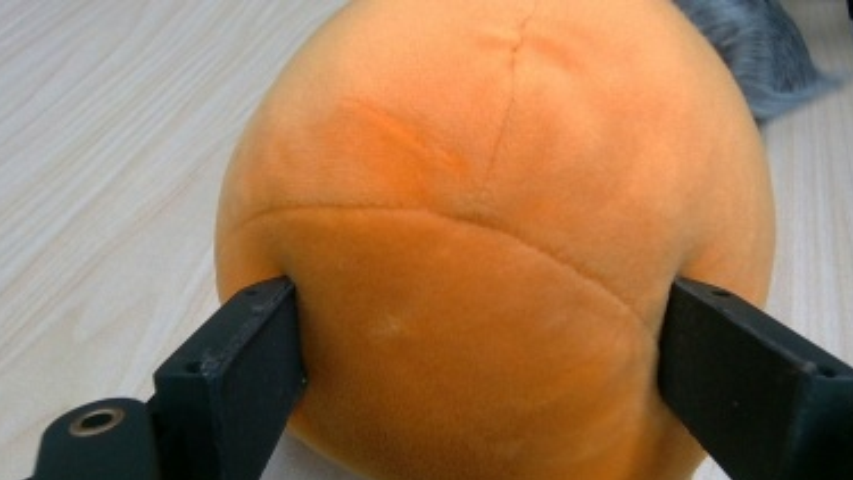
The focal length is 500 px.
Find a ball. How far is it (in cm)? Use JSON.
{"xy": [499, 274], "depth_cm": 7.6}
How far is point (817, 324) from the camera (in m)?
0.155
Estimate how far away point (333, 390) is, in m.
0.092
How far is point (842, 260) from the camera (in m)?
0.168
